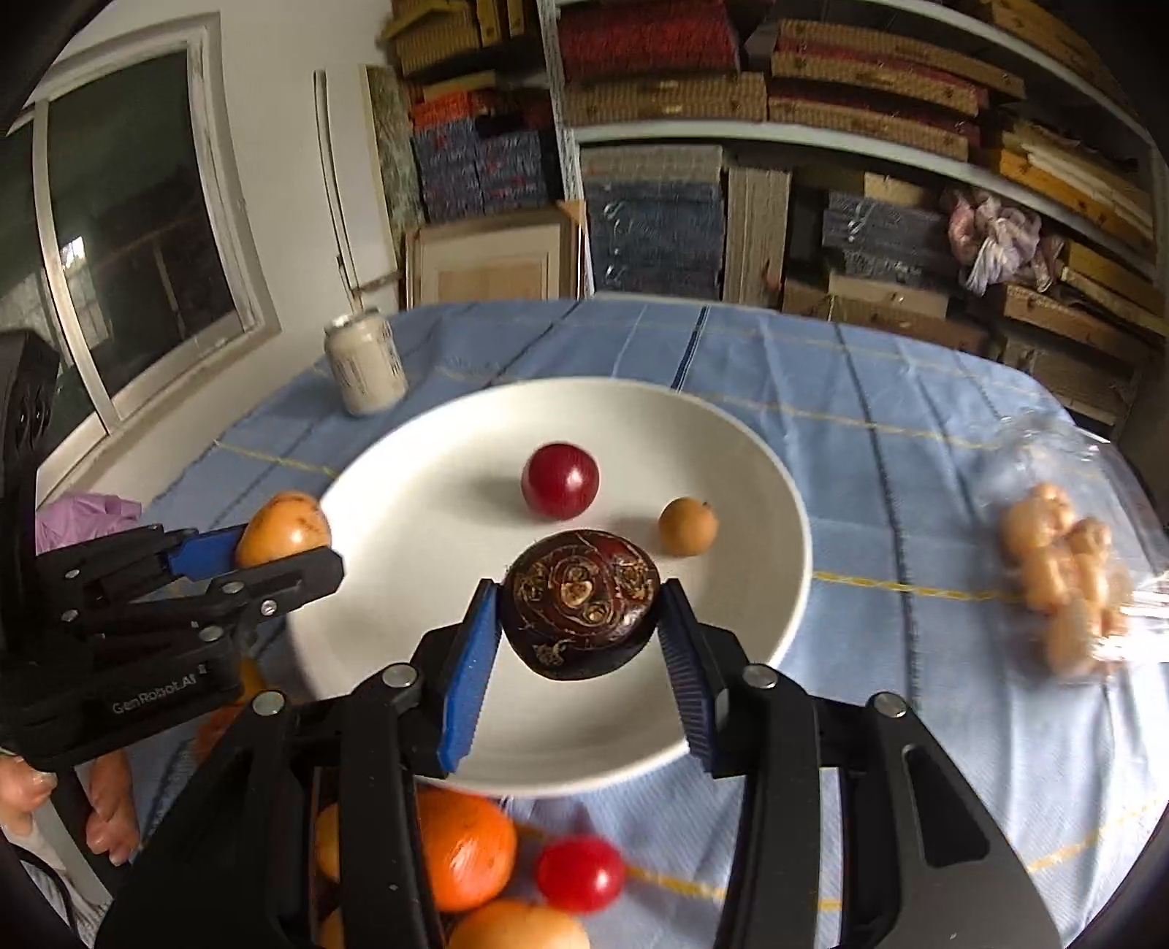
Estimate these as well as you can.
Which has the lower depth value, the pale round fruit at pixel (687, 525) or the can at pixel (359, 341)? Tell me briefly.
Should be the pale round fruit.
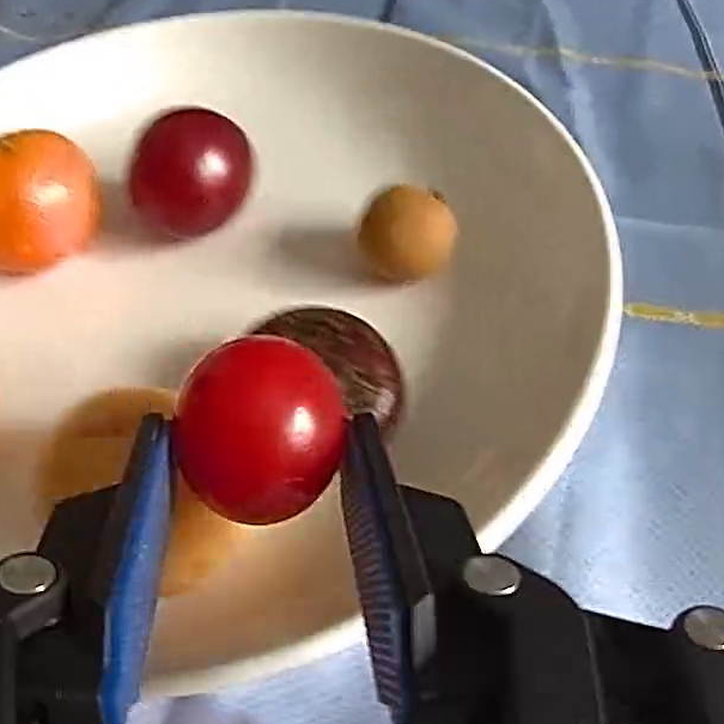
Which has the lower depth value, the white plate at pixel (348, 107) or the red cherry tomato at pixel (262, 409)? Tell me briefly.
Should be the red cherry tomato.
